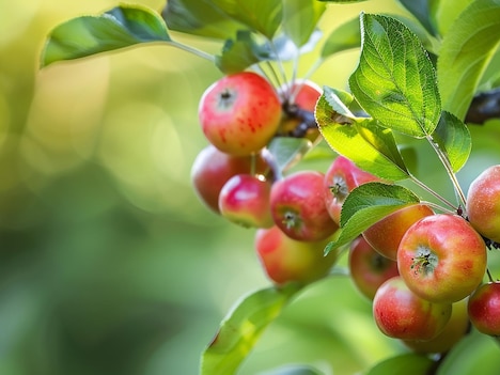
Could you tell me the width of the green leaf at <395, 78>? 3.7 centimetres
How far is the green leaf at <395, 78> from me, looking through this camera? 50.5 centimetres
Give an estimate of the overall length of the green leaf at <395, 78>. 5.9 centimetres
